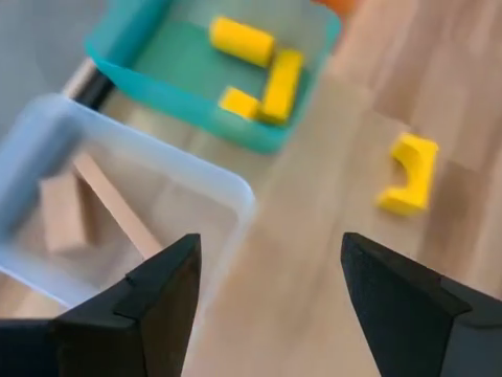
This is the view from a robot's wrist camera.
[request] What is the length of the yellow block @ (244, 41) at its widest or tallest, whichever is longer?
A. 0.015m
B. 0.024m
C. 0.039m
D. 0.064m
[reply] D
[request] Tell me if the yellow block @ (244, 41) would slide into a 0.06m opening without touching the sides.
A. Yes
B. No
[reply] A
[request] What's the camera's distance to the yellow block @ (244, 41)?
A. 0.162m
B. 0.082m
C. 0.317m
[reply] C
